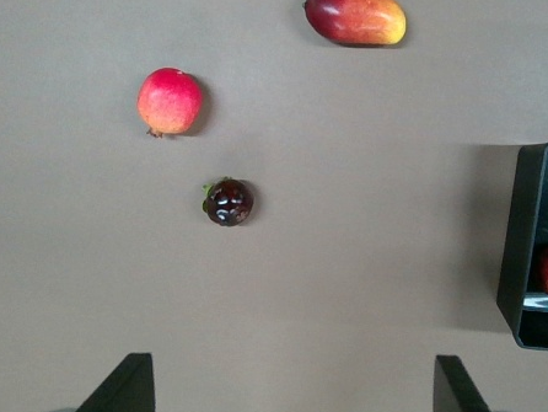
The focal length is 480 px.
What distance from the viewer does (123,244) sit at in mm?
685

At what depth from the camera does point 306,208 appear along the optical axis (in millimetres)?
638

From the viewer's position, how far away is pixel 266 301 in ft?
2.194

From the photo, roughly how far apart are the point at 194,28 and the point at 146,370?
547mm

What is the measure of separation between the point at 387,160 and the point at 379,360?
0.281 metres

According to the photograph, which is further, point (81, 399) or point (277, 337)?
point (81, 399)

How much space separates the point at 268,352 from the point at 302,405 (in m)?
0.094

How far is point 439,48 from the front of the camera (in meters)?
0.577

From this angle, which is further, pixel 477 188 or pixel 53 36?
pixel 53 36

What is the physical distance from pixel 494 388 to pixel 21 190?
71.4cm

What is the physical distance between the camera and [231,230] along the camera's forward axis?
2.161ft

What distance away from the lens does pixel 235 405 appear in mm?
702

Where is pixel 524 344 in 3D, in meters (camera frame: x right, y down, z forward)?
(0.290, 0.162, 0.527)

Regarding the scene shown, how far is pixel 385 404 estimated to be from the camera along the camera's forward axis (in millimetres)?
669

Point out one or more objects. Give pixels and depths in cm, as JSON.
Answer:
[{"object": "pink-red round fruit", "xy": [170, 102], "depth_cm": 57.2}, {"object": "box", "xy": [515, 245], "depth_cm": 56.1}, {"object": "red-yellow mango-like fruit", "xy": [355, 16], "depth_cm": 53.5}, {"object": "dark round fruit", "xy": [230, 203], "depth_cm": 60.2}]

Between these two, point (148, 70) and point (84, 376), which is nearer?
point (148, 70)

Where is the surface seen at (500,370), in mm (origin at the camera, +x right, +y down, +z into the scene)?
(316, 231, 636)

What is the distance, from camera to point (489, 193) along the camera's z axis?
598 mm
